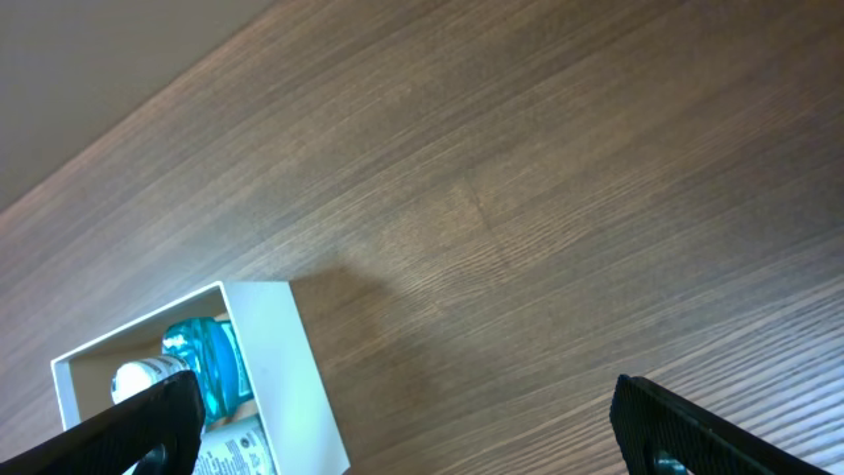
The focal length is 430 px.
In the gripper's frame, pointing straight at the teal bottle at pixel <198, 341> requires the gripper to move down.
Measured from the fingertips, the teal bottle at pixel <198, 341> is 26 cm away.
